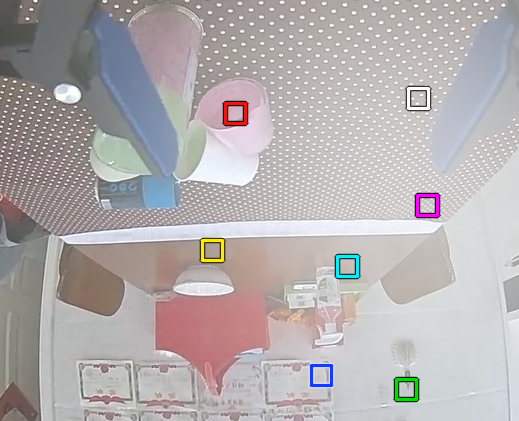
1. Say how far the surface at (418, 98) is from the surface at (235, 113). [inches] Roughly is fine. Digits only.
8
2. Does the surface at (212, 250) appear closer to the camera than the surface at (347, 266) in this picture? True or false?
true
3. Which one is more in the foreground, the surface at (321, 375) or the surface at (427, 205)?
surface at (427, 205)
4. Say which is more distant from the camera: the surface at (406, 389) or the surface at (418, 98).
surface at (406, 389)
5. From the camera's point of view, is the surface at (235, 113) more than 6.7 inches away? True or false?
true
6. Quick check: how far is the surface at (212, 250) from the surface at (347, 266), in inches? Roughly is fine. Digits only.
16
